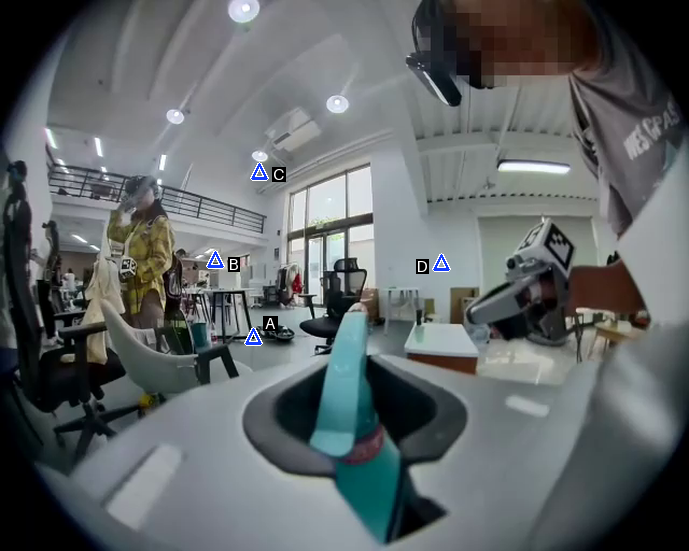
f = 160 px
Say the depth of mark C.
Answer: About 5.74 meters.
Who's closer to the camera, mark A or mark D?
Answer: Mark A.
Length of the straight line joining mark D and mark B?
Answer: About 10.15 meters.
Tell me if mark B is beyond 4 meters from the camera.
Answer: Yes.
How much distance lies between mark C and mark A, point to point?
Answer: About 6.84 meters.
